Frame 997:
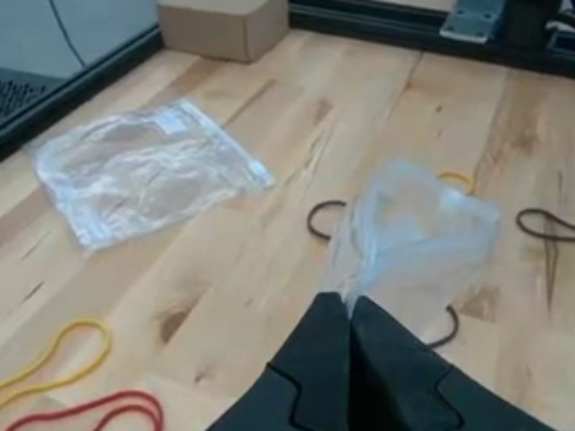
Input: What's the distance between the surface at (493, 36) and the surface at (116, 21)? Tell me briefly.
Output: approx 2429 mm
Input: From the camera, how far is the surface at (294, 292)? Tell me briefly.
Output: 362 mm, roughly.
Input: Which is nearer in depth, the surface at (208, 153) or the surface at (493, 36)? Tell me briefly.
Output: Looks like the surface at (208, 153).
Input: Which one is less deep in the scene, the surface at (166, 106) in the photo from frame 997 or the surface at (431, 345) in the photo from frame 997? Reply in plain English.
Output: The surface at (431, 345) in the photo from frame 997, it seems.
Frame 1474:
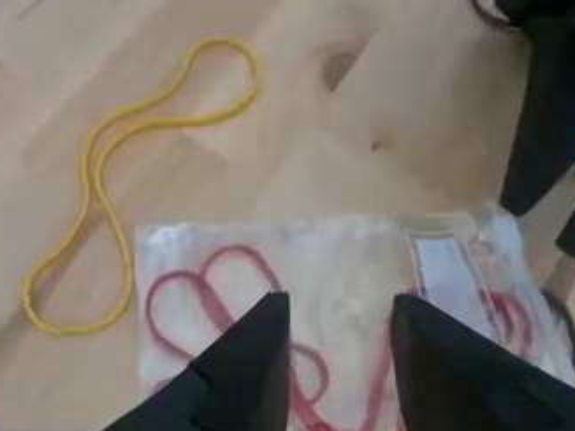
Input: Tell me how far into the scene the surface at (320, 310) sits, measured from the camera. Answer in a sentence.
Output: It's about 219 mm away.
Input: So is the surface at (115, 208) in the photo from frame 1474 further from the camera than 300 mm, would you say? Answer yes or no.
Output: No
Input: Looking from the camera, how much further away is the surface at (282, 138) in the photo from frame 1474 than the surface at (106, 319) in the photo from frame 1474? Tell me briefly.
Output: Just about 40 mm.
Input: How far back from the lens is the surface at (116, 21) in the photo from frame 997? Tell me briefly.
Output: 2689 mm.
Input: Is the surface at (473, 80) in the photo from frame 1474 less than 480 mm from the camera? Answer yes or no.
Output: Yes
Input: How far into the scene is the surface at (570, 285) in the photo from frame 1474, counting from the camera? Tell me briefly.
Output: Close to 241 mm.
